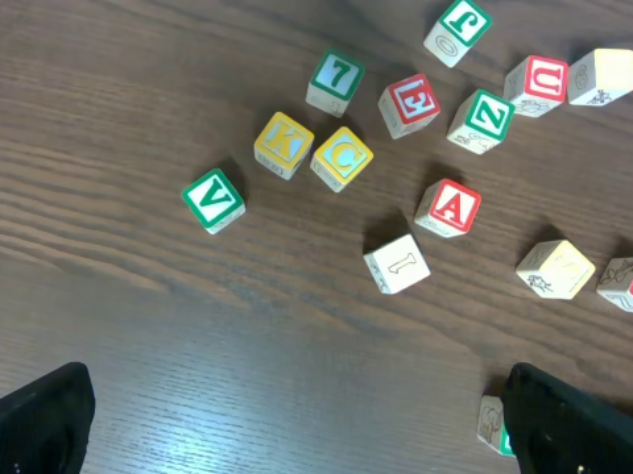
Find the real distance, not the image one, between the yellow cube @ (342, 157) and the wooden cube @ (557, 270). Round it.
16 cm.
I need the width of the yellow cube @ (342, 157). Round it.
4 cm.
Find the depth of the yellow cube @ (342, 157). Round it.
28 cm.
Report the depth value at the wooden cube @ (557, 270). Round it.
29 cm.
